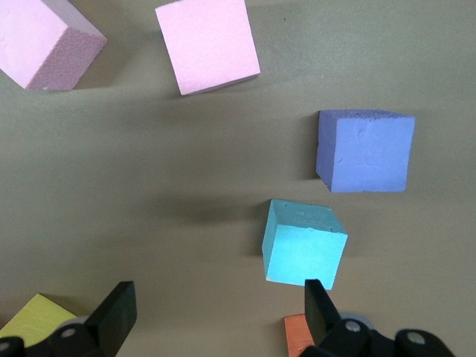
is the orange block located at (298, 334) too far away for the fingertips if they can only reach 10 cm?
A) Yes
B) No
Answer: A)
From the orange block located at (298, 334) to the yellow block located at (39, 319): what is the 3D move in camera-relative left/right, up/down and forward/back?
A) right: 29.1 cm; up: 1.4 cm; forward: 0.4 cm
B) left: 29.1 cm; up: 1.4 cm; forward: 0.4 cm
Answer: B)
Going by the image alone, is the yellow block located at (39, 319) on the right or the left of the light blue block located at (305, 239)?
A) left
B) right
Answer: A)
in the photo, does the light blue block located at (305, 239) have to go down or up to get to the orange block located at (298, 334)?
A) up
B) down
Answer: B)
